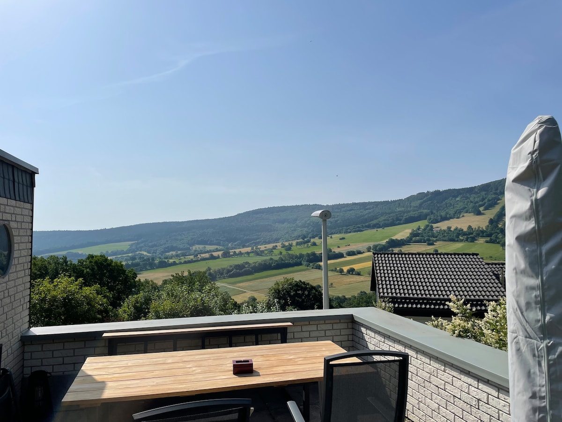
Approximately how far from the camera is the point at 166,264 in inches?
1296

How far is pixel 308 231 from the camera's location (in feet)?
94.8

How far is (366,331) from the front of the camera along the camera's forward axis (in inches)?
154

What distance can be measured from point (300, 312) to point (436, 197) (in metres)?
29.3

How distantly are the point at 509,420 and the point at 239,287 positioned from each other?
2879 cm

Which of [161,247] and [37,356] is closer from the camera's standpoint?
[37,356]

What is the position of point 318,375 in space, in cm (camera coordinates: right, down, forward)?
(25, 109, 246)

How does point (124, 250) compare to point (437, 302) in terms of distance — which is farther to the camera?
point (124, 250)

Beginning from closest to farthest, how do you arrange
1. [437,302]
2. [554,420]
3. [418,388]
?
[554,420], [418,388], [437,302]

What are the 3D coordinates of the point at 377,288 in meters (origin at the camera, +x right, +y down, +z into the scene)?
(5.08, 4.07, 19.58)

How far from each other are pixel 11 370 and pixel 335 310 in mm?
3229

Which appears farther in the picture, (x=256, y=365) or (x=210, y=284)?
(x=210, y=284)

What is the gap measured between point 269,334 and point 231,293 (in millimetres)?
24311

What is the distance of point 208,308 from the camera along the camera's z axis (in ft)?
56.1

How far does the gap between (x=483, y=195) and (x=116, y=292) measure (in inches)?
1221

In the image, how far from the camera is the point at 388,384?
6.13 ft

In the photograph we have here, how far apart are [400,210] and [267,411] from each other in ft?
98.9

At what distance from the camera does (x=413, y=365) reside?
3057mm

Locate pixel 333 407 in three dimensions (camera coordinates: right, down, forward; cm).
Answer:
(26, 95, 180)

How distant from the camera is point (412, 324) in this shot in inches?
139

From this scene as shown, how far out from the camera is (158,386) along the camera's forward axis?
2291 mm

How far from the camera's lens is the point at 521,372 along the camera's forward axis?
1.18 m

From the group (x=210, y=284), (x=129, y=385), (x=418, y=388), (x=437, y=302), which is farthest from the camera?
(x=210, y=284)
